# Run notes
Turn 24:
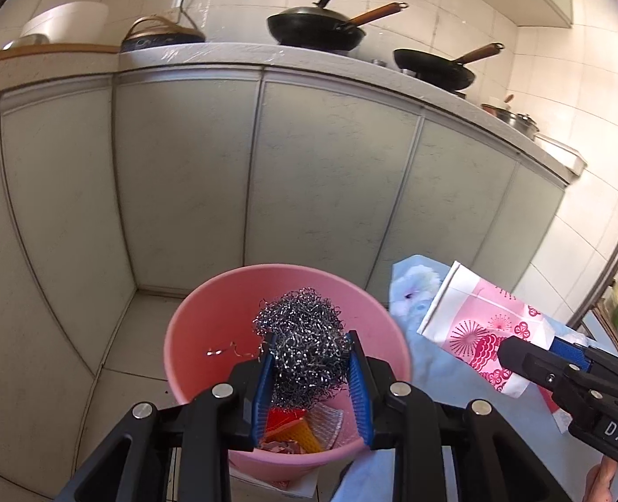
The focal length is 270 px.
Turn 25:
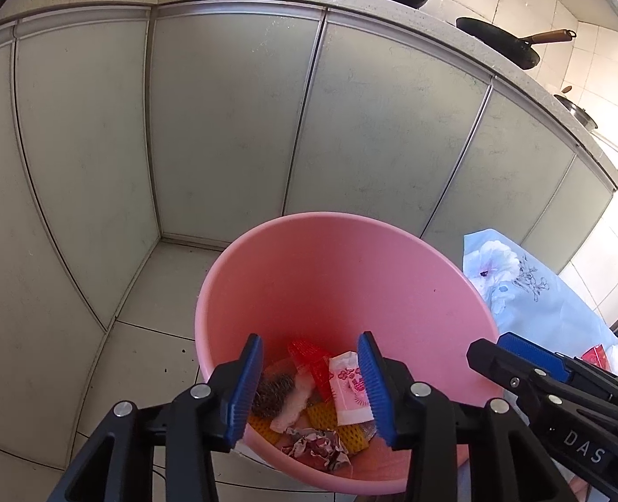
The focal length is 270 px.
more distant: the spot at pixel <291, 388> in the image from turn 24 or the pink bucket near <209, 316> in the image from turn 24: the pink bucket near <209, 316> in the image from turn 24
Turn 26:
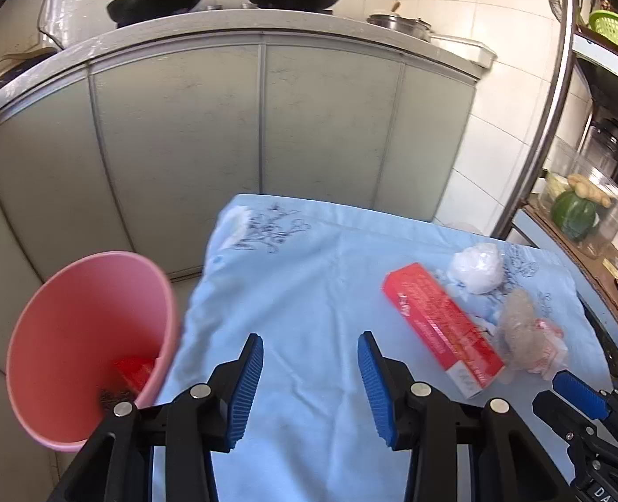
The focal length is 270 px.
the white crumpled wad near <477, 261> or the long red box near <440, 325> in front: the long red box
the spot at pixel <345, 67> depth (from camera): 581 millimetres
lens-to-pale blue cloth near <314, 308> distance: 239 millimetres
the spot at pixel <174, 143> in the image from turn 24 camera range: 568 millimetres
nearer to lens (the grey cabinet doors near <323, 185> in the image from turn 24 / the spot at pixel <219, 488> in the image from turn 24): the spot at pixel <219, 488> in the image from turn 24
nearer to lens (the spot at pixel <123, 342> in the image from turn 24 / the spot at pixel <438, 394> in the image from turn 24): the spot at pixel <438, 394> in the image from turn 24
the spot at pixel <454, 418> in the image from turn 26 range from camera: 58 millimetres
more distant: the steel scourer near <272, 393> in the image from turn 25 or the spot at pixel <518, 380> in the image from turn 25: the steel scourer near <272, 393> in the image from turn 25
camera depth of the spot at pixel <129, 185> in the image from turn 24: 603 millimetres
